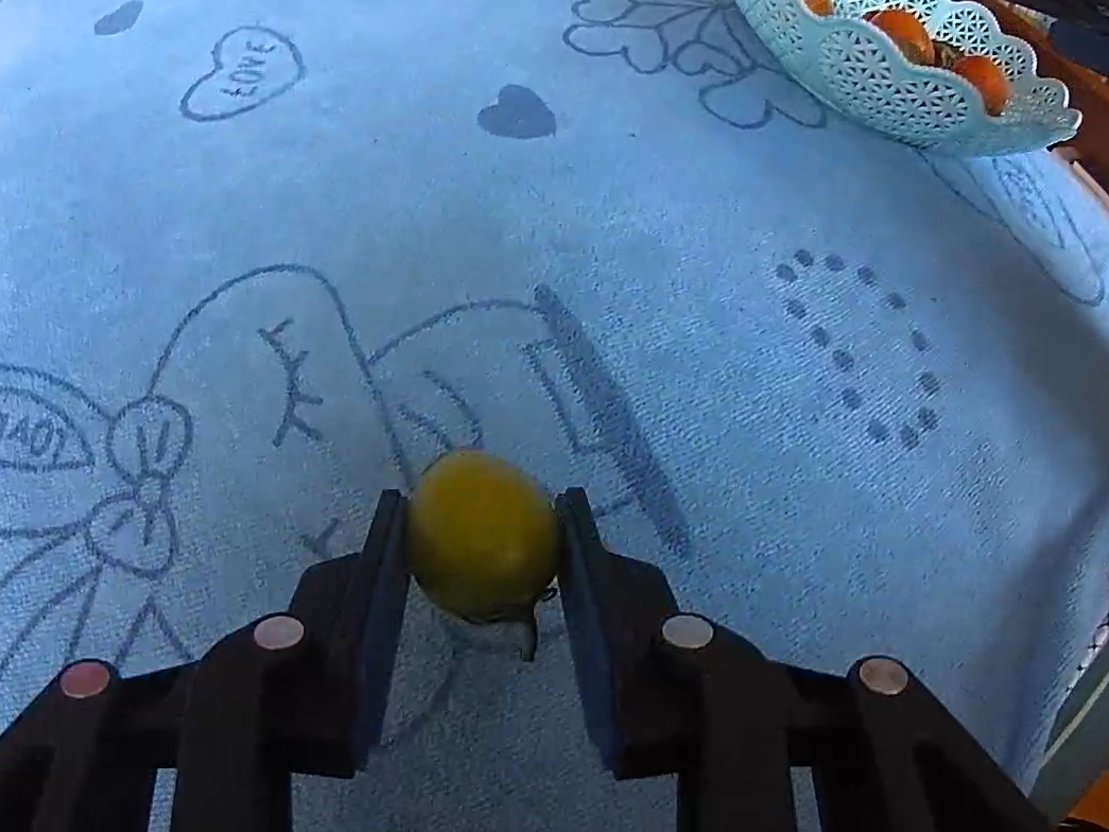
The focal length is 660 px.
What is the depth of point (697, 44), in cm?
28.6
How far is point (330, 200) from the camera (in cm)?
21.7
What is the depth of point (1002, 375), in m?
0.18
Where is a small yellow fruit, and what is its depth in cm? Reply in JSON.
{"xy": [480, 524], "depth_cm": 11.0}
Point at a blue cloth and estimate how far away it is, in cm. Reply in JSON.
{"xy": [97, 295], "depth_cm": 18.9}
